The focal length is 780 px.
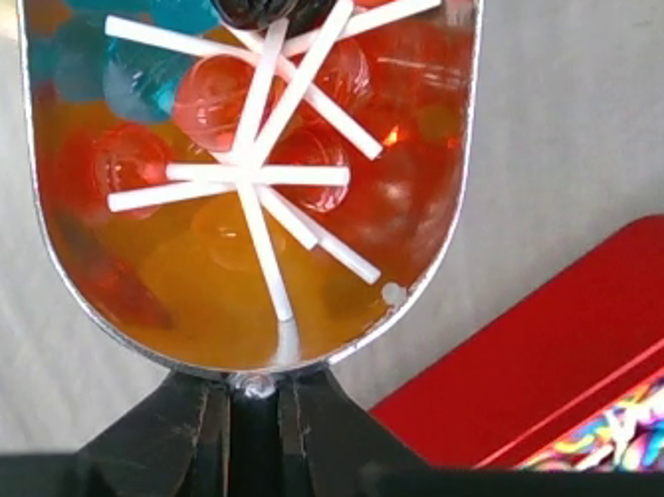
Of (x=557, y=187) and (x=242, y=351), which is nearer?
(x=242, y=351)

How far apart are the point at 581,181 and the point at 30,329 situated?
195 millimetres

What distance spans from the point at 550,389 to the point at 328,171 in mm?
167

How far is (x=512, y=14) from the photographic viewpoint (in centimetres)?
23.8

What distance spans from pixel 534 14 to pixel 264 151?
0.520ft

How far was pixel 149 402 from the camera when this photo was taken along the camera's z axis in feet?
0.32

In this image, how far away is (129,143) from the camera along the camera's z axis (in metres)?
0.10

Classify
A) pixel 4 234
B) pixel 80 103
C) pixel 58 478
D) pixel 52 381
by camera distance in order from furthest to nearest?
pixel 52 381 > pixel 4 234 > pixel 80 103 > pixel 58 478

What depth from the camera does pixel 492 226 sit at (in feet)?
0.89

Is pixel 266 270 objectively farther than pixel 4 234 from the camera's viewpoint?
No

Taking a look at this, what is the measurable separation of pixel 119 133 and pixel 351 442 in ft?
0.17

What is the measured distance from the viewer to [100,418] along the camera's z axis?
0.28 metres

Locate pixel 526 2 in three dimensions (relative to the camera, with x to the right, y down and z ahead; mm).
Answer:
(58, -74, 237)

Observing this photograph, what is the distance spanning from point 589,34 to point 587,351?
0.10 m

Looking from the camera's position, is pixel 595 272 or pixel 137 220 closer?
pixel 137 220

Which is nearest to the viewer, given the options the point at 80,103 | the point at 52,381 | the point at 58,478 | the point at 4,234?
the point at 58,478

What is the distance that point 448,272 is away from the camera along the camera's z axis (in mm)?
278

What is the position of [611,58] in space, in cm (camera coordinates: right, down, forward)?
(8.8, -6.0, 25.1)

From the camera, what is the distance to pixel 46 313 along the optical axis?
0.26 metres

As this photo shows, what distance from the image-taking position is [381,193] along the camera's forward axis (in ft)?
0.38

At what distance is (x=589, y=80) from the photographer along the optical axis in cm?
25.3

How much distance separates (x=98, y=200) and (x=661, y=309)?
198 millimetres

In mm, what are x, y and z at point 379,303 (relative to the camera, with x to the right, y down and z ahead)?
(7, 8, 111)
